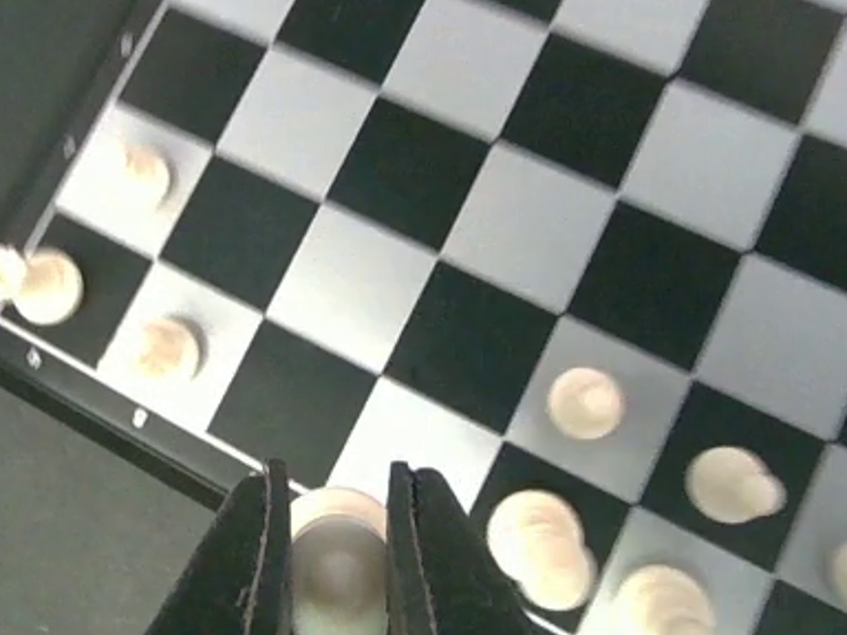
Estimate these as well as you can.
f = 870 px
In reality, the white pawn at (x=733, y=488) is 17mm wide.
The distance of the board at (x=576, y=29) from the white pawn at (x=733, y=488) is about 111mm.
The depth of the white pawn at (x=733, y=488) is 182mm.
